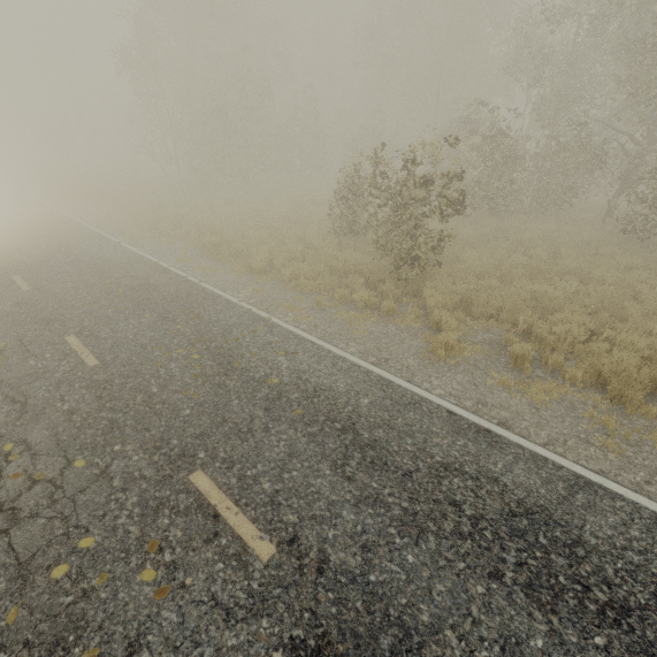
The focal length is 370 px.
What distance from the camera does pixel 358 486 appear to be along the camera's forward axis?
4506 mm

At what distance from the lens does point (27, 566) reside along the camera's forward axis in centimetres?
356

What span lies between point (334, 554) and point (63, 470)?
11.8 feet

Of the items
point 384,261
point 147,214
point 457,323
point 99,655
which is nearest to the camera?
point 99,655

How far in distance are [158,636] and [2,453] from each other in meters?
3.54

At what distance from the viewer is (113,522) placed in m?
3.97

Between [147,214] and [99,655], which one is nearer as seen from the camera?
[99,655]

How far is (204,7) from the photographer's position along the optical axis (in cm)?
2317

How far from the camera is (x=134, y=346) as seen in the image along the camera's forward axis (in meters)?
7.19

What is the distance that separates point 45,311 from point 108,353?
2982 millimetres

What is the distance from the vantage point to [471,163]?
15.3 metres

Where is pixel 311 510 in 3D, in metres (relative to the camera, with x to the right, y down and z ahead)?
(-0.20, 2.11, 4.19)

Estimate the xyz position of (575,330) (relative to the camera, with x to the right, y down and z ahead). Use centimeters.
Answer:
(497, 6, 760)

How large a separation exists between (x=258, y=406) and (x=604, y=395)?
6.06 metres

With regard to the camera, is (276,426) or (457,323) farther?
(457,323)

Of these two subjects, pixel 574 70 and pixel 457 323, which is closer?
pixel 457 323

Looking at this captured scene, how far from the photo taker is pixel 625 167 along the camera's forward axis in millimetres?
17661

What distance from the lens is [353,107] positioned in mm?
33151

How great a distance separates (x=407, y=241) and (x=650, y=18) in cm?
1276

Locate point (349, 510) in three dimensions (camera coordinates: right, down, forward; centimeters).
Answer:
(23, 211, 421)

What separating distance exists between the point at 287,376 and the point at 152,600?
3.72 m

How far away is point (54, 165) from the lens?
3455 centimetres

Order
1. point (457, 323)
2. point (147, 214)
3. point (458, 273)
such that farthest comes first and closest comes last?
point (147, 214), point (458, 273), point (457, 323)
